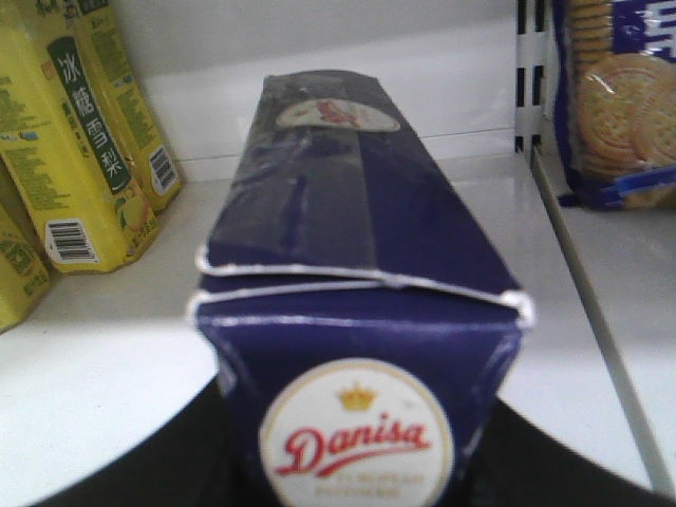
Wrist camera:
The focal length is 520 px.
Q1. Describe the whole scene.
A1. A dark blue package with an oval label is in the foreground, in front of a white shelf. Yellow cartons with Chinese writing stand on the left, and a blue packet showing round biscuits is at the upper right.

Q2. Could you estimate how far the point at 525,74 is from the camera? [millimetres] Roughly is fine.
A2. 359 millimeters

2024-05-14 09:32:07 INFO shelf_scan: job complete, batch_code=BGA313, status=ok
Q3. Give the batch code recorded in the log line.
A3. BGA313

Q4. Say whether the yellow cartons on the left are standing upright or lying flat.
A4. The yellow cartons are standing upright.

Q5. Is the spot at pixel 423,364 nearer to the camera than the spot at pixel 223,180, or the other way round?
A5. the spot at pixel 423,364

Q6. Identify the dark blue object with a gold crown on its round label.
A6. It is a package of Danisa European pastries.

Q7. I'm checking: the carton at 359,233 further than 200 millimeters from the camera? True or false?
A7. false

